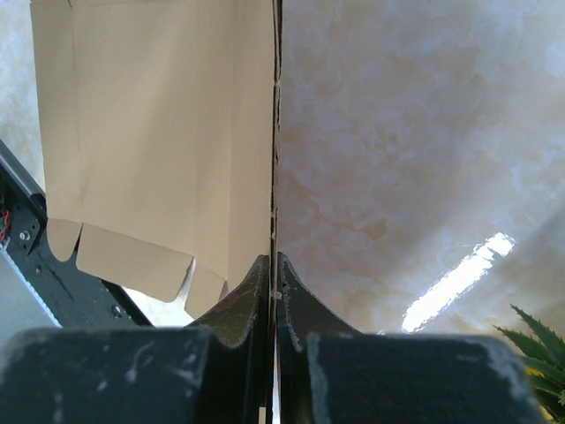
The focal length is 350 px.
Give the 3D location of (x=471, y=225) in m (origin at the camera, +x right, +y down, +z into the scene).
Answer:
(0.145, 0.008, 0.263)

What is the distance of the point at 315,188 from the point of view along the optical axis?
310 millimetres

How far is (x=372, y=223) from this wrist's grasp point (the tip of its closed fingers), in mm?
166

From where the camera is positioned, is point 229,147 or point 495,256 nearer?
point 495,256

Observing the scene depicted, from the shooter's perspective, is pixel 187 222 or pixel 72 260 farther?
pixel 72 260

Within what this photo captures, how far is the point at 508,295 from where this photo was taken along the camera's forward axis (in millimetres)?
259

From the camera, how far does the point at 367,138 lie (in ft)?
0.934

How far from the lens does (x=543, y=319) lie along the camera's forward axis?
252 millimetres

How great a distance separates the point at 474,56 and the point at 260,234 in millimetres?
226

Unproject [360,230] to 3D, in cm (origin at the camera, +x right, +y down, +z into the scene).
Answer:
(6.7, 1.4, 29.9)

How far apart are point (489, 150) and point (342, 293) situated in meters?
0.165

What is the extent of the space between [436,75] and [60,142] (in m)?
0.434

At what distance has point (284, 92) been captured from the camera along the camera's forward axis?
30.8 cm

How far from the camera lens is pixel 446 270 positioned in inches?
10.83

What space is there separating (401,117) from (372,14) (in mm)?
83

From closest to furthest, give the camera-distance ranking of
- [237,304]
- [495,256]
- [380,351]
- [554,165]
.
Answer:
[380,351] < [237,304] < [554,165] < [495,256]

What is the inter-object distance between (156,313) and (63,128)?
258 millimetres

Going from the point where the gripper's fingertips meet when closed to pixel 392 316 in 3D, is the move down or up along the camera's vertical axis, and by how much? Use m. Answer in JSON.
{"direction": "down", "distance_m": 0.068}

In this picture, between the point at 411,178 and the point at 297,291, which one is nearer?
the point at 297,291

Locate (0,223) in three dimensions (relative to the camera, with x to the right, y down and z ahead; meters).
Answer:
(-0.412, 0.013, 0.500)

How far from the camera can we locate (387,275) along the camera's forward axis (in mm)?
295

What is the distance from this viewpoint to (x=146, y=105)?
14.52 inches

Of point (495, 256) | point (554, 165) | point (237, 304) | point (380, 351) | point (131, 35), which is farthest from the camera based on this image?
point (131, 35)

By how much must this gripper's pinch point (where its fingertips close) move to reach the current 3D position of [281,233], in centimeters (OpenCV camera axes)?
(0.3, -0.2, 18.2)

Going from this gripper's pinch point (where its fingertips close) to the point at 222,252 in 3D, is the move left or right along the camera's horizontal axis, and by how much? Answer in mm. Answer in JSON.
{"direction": "left", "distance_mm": 59}

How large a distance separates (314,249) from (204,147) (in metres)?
0.150

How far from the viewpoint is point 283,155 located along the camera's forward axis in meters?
0.317
